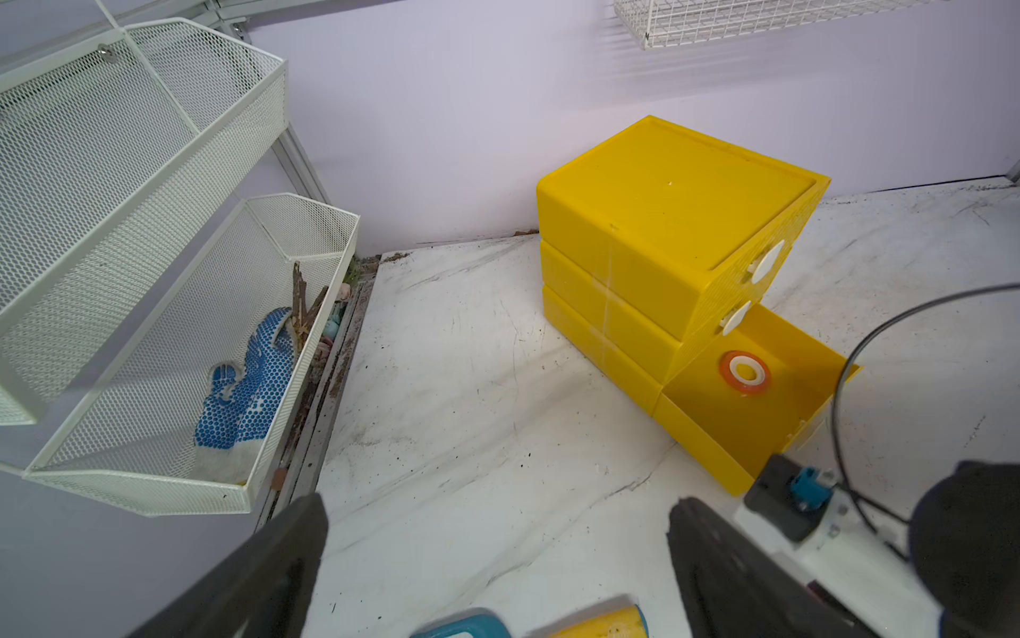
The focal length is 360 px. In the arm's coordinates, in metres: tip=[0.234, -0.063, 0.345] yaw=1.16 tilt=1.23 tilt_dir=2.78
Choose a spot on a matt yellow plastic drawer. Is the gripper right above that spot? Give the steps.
Matt yellow plastic drawer: pixel (671, 211)
Where the gripper would land: (545, 629)
Error right in the image ≈ 0.147 m
Error up in the image ≈ 0.265 m
Image right, in the arm's axes = (cos(yaw), sin(yaw)) = (cos(1.16), sin(1.16)) = (0.399, 0.917)
Image up, in the arm's axes = (-sin(yaw), cos(yaw)) = (-0.917, 0.399)
Move = error right * image right + error up * image up = 0.147 * (0.399, 0.917) + 0.265 * (-0.917, 0.399) = (-0.184, 0.241) m
New position = tip + move = (0.234, -0.063) + (-0.184, 0.241) = (0.050, 0.178) m
Distance to move = sqrt((-0.184)^2 + 0.241^2) = 0.303 m
Lined up (within 0.02 m)? 0.303 >= 0.02, so no
